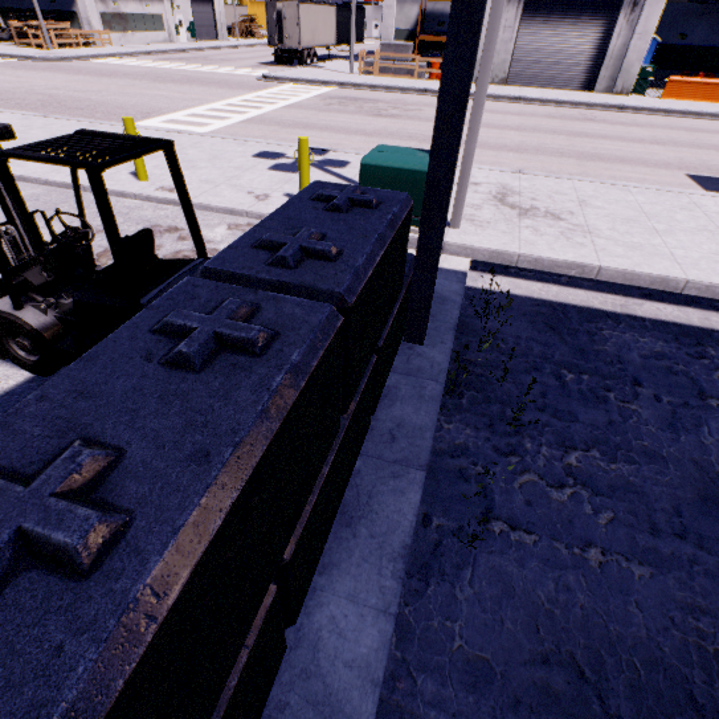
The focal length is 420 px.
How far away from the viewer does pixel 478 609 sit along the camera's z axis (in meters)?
3.52

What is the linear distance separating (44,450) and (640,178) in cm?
1491

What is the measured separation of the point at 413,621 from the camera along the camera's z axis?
344cm

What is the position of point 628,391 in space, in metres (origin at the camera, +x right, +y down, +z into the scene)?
(3.43, 0.41, 5.48)

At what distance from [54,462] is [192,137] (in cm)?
1367

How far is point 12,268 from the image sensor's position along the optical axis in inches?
159

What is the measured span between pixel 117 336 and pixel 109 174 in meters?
9.57

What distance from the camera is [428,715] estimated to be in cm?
300

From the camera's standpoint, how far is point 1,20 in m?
39.7

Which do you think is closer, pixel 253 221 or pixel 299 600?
pixel 299 600

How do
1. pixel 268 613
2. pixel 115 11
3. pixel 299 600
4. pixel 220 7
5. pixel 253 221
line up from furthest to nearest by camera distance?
pixel 220 7, pixel 115 11, pixel 253 221, pixel 299 600, pixel 268 613

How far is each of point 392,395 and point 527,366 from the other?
2.27 metres

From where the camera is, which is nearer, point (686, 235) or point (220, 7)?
point (686, 235)

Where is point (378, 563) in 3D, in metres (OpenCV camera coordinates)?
(0.14, 1.52, 3.15)

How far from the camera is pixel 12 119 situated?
13.2 metres

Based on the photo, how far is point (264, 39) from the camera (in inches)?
2417

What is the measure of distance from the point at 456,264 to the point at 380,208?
407 centimetres

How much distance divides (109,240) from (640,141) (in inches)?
765

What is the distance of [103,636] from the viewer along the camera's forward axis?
0.99m

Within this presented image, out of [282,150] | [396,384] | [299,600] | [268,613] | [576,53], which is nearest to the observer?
[268,613]

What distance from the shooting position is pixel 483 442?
4.80 m

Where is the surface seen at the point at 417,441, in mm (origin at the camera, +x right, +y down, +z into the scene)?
(559, 795, 4092)
